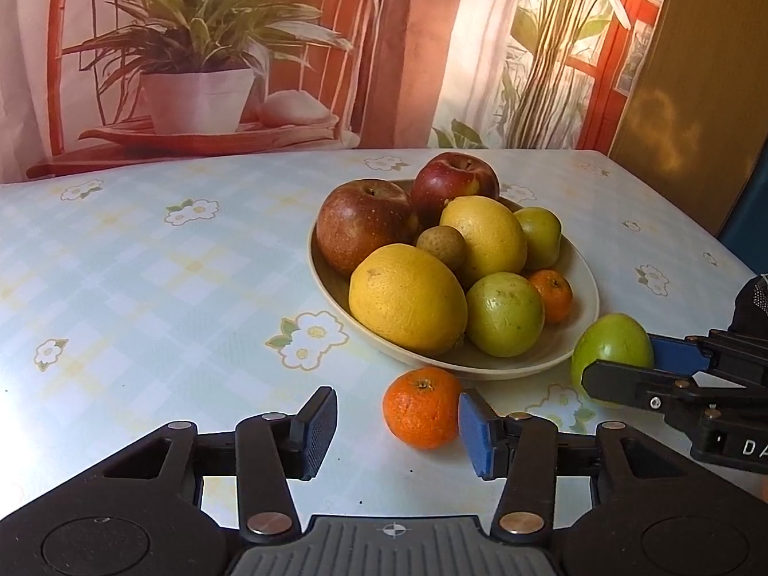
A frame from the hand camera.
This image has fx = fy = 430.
Prompt: Which side of the potted plant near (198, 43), left or right from the camera's view, can a gripper come in from sideways with no risk of bumping the small round tan-brown fruit near (443, 243)?
Response: Left.

Prompt: Going to the potted plant after the small round tan-brown fruit near (443, 243), would the gripper head right or left?
Response: Left.

Prompt: If a point cloud filter discards everything nearer than a cutoff distance, which of the potted plant or the small round tan-brown fruit near (443, 243) could survive while the other is cut?
Response: The potted plant.

Prompt: Making a collage where they overlap and the real depth order is kept, which of the potted plant or the lemon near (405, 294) goes behind?
Response: The potted plant.

